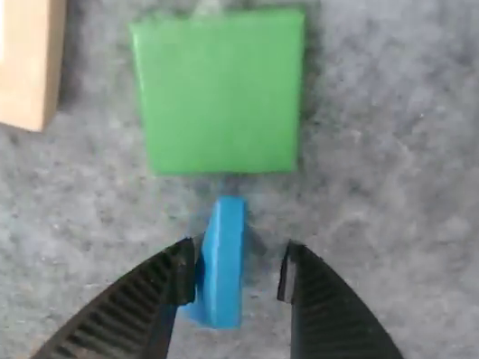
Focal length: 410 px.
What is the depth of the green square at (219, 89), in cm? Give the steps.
Real span ≈ 4.1 cm
Endpoints: (217, 15), (222, 172)
Span in the image = √((222 − 217)² + (172 − 15)²) = 157 px
Depth = focal length × real span / span in the image = 410 × 4.1 / 157 = 10.7 cm
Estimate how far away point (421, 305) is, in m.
0.147
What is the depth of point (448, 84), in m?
0.108
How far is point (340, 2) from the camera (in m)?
0.101
